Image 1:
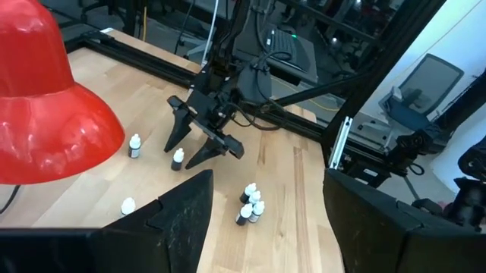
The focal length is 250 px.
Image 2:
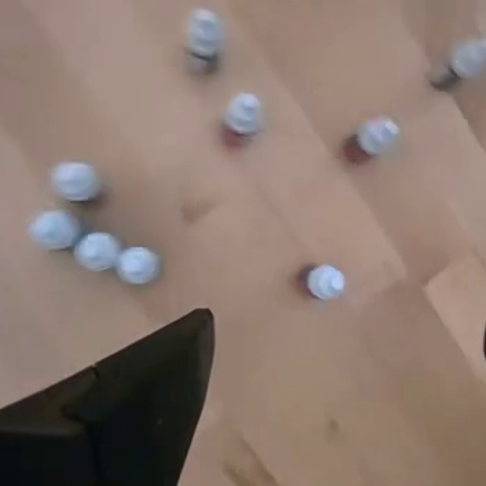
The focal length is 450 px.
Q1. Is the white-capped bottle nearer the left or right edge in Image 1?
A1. left

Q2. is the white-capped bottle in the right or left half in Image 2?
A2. left

